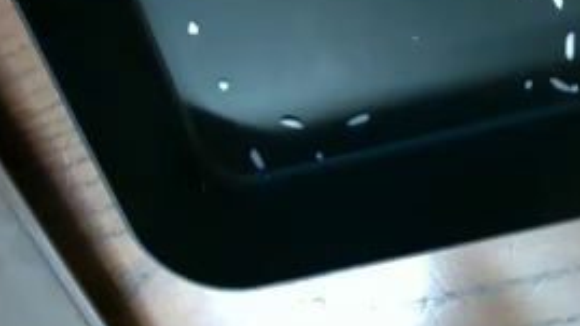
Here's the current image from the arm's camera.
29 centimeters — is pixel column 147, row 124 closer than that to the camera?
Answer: Yep.
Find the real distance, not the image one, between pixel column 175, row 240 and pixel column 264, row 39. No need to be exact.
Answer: It comes to 6 centimeters.
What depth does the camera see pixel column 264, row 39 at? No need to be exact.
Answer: 19 centimeters or so.
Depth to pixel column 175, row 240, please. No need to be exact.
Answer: Roughly 18 centimeters.
